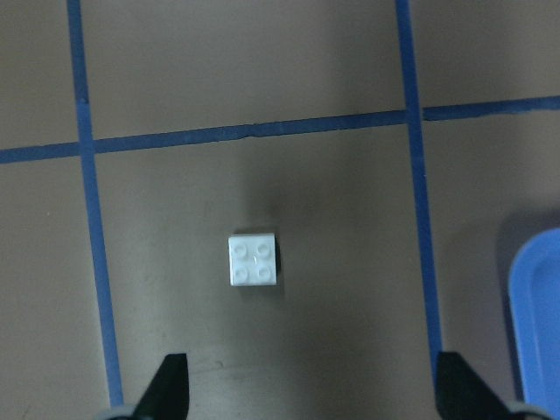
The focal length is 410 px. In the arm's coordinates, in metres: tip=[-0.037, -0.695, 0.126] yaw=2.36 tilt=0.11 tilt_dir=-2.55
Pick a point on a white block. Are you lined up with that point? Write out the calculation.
White block: pixel (251, 251)
Spot straight below the gripper: (296, 287)
Offset right in the image ≈ -0.032 m
Offset up in the image ≈ 0.030 m
Image right, in the arm's axes = (cos(yaw), sin(yaw)) = (cos(2.36), sin(2.36)) = (-0.710, 0.704)
Image up, in the arm's axes = (-sin(yaw), cos(yaw)) = (-0.704, -0.710)
Move = offset right × image right + offset up × image up = -0.032 × (-0.710, 0.704) + 0.030 × (-0.704, -0.710) = (0.002, -0.044) m
New position = tip + move = (-0.037, -0.695) + (0.002, -0.044) = (-0.035, -0.739) m
Length of the move = √(0.002² + (-0.044)²) = 0.044 m
Lined up (within 0.02 m)? 0.044 ≥ 0.02, so no
